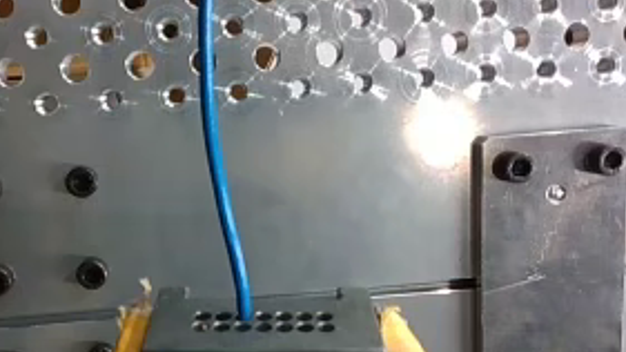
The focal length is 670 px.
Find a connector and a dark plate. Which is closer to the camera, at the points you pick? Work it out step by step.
Connector: at (261, 341), depth ≈ 11.1 cm
Dark plate: at (551, 275), depth ≈ 22.8 cm
Depths: 11.1 < 22.8
Closer: connector
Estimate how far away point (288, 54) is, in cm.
21.2
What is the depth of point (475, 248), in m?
0.229
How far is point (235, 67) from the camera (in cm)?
21.2
